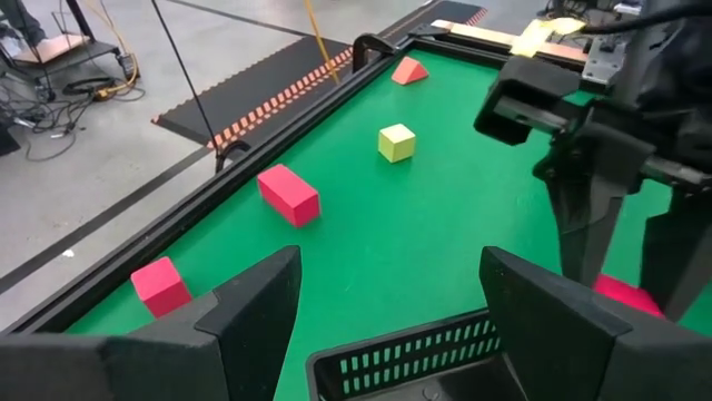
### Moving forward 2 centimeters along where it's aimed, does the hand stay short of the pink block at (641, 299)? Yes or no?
Yes.

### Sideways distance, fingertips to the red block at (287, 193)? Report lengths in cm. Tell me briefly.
About 7.9 centimeters left, I think.

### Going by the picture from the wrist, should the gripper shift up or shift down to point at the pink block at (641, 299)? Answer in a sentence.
Camera frame says down.

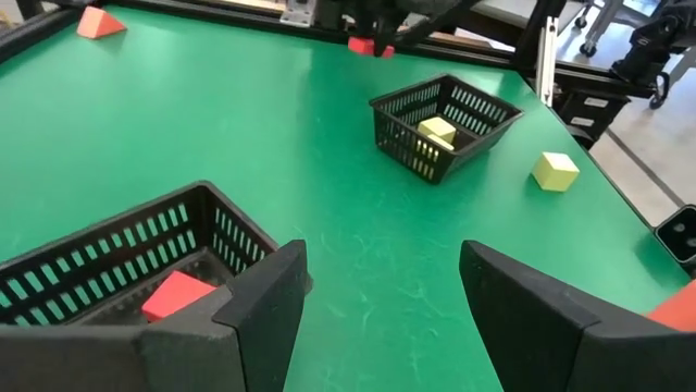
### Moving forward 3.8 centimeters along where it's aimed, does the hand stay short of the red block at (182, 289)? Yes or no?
Yes.

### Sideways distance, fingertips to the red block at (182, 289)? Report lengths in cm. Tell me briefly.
About 11.6 centimeters left, I think.

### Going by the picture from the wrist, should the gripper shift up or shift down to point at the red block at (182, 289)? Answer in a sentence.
Camera frame says down.

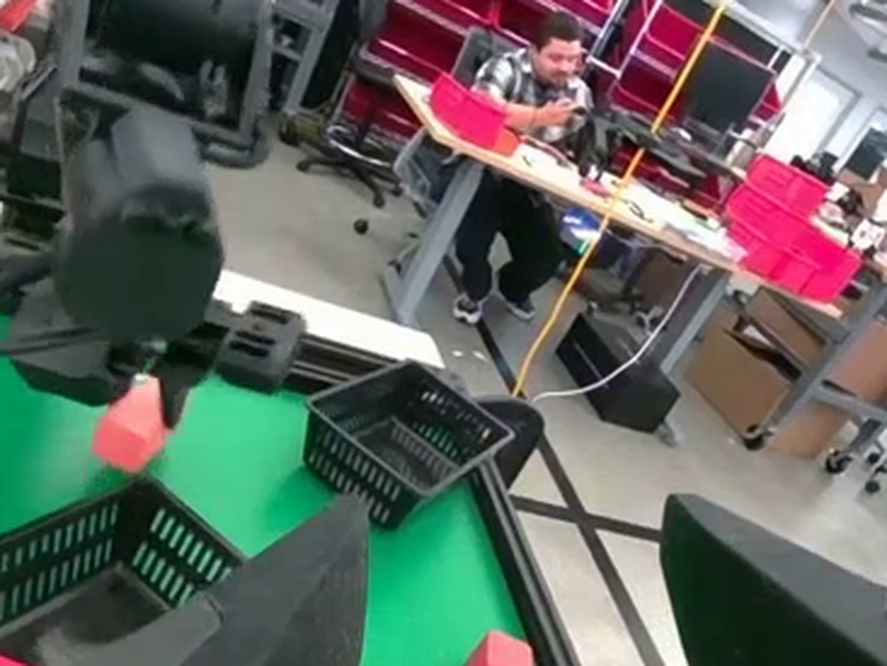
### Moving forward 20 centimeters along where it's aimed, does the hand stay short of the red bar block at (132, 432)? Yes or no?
Yes.

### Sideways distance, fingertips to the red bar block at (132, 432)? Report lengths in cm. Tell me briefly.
About 19.4 centimeters left, I think.

